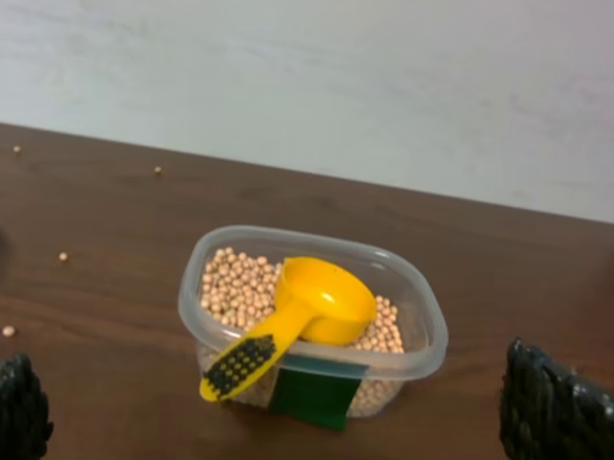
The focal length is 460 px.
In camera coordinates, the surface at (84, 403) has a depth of 257 millimeters.
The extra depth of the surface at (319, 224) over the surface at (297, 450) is 243 millimeters.
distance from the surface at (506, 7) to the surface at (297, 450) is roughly 528 millimeters
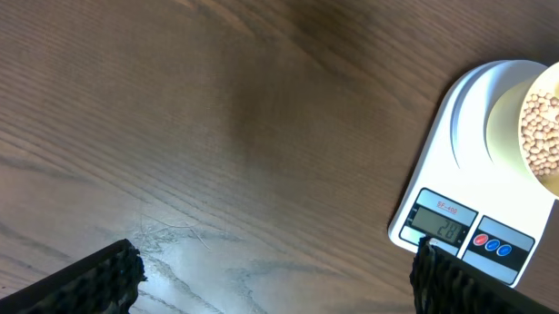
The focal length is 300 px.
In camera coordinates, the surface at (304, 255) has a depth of 285 millimeters.
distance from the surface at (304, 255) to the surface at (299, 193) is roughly 60 millimeters
